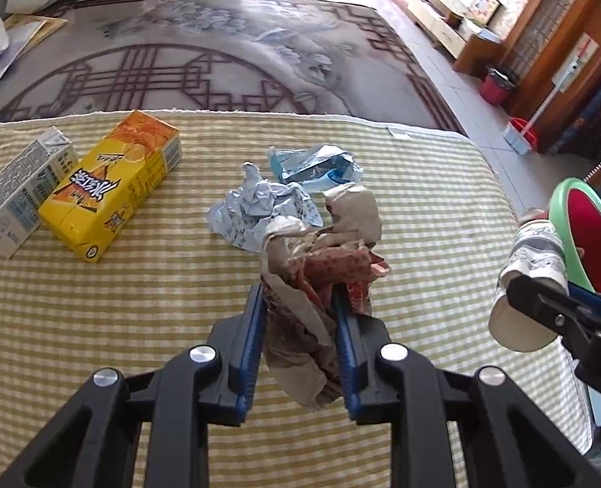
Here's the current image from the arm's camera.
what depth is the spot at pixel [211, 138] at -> The spot at pixel [211, 138] sits about 0.300 m away.
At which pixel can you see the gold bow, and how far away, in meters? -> I can't tell, because I don't see any gold bow.
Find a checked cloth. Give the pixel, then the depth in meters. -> [92, 354], 0.192 m
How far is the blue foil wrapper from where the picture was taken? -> I'd say 0.273 m.
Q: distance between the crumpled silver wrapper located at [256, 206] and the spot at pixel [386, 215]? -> approx 0.135 m
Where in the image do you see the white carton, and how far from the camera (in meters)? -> [20, 196], 0.182 m
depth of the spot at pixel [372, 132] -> Its depth is about 0.355 m.
